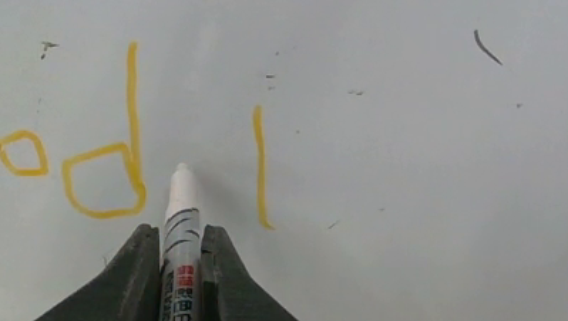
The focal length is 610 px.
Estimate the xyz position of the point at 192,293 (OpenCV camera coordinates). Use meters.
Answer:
(-0.018, 0.026, 0.116)

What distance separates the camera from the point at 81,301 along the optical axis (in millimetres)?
93

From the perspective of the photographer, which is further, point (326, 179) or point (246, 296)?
point (326, 179)

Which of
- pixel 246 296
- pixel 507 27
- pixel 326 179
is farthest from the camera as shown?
pixel 326 179

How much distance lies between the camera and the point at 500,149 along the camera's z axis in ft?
0.658

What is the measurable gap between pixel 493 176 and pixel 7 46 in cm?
16.3

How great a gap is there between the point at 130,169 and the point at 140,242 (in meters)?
0.082

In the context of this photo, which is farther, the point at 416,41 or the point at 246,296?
the point at 416,41

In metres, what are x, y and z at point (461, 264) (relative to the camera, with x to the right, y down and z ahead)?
(0.060, 0.036, 0.219)

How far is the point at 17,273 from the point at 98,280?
146mm

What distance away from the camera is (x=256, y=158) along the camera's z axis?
0.205 metres

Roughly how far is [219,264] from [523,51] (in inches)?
4.73

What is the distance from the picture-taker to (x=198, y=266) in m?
0.125

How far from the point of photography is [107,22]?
0.186 meters

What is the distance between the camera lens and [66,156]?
0.677ft

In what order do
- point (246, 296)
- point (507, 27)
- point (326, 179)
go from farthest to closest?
point (326, 179) > point (507, 27) > point (246, 296)

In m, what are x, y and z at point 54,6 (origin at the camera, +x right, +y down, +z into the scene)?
(-0.072, -0.048, 0.184)

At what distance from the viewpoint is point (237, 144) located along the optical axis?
20.3cm

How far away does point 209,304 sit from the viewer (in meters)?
0.099

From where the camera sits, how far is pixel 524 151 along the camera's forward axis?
201 millimetres

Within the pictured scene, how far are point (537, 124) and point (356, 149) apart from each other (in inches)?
2.14

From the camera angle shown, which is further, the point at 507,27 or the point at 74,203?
the point at 74,203
